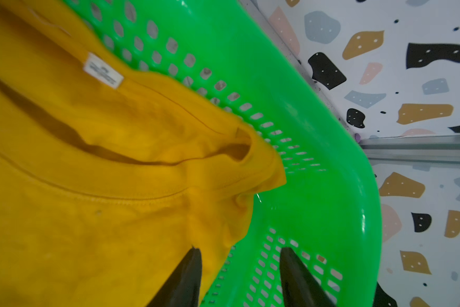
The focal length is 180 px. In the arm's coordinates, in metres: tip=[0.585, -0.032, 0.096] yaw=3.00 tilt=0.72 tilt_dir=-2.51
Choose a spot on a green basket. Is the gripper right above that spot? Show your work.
Green basket: at (197, 41)
Going straight down, the gripper lands at: (210, 227)
Offset right in the image ≈ -0.029 m
Offset up in the image ≈ 0.096 m
Image right, in the arm's axes = (cos(yaw), sin(yaw)) = (cos(3.00), sin(3.00)) = (-0.990, 0.141)
Image up, in the arm's axes = (-sin(yaw), cos(yaw)) = (-0.141, -0.990)
Move = offset right × image right + offset up × image up = -0.029 × (-0.990, 0.141) + 0.096 × (-0.141, -0.990) = (0.015, -0.099) m
Goal = tip + move = (0.585, -0.032) + (0.015, -0.099) = (0.600, -0.131) m
Distance to move = √(0.015² + (-0.099)²) = 0.100 m
Lined up (within 0.02 m)? 0.100 ≥ 0.02, so no
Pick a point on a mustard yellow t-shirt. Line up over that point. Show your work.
Mustard yellow t-shirt: at (131, 173)
Going straight down, the gripper lands at: (210, 227)
Offset right in the image ≈ -0.052 m
Offset up in the image ≈ 0.041 m
Image right, in the arm's axes = (cos(yaw), sin(yaw)) = (cos(3.00), sin(3.00)) = (-0.990, 0.141)
Image up, in the arm's axes = (-sin(yaw), cos(yaw)) = (-0.141, -0.990)
Move = offset right × image right + offset up × image up = -0.052 × (-0.990, 0.141) + 0.041 × (-0.141, -0.990) = (0.046, -0.048) m
Goal = tip + move = (0.585, -0.032) + (0.046, -0.048) = (0.631, -0.080) m
Distance to move = √(0.046² + (-0.048)²) = 0.066 m
Already lined up (within 0.02 m)? 0.066 ≥ 0.02, so no
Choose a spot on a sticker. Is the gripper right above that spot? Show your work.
Sticker: at (96, 67)
Going straight down, the gripper lands at: (210, 227)
Offset right in the image ≈ -0.066 m
Offset up in the image ≈ 0.089 m
Image right, in the arm's axes = (cos(yaw), sin(yaw)) = (cos(3.00), sin(3.00)) = (-0.990, 0.141)
Image up, in the arm's axes = (-sin(yaw), cos(yaw)) = (-0.141, -0.990)
Move = offset right × image right + offset up × image up = -0.066 × (-0.990, 0.141) + 0.089 × (-0.141, -0.990) = (0.053, -0.097) m
Goal = tip + move = (0.585, -0.032) + (0.053, -0.097) = (0.638, -0.129) m
Distance to move = √(0.053² + (-0.097)²) = 0.111 m
Lined up (within 0.02 m)? 0.111 ≥ 0.02, so no
